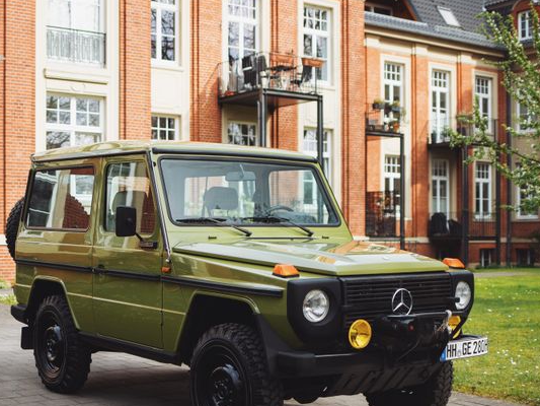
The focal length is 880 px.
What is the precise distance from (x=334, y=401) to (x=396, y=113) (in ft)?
88.2

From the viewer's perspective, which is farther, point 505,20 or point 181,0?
point 181,0

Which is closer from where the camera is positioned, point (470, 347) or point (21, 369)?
point (470, 347)

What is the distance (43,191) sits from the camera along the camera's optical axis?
324 inches

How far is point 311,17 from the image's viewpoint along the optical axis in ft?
98.0

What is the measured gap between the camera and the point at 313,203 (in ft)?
23.6

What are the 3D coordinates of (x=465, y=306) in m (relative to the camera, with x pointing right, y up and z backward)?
(1.36, -0.71, -6.10)

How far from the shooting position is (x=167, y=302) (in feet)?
20.8

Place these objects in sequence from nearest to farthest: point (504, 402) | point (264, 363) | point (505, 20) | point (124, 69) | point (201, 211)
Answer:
1. point (264, 363)
2. point (201, 211)
3. point (504, 402)
4. point (505, 20)
5. point (124, 69)

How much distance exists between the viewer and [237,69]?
27163 millimetres

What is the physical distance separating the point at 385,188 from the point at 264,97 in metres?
10.3

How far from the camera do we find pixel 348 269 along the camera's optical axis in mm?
5480

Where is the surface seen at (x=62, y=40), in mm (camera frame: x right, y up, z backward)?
(-5541, 4328, -23605)

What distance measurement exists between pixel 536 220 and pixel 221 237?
110 ft

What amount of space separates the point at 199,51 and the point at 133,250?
20411mm

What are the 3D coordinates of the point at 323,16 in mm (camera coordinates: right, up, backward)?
(1822, 6313, -30337)

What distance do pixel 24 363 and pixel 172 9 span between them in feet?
60.6

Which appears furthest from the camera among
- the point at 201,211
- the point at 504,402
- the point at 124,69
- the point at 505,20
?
the point at 124,69

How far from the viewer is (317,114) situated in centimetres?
2773

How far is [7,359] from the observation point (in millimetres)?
9806

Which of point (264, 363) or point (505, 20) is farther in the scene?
point (505, 20)

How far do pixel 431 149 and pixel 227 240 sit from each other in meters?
30.7

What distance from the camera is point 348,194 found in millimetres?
29765
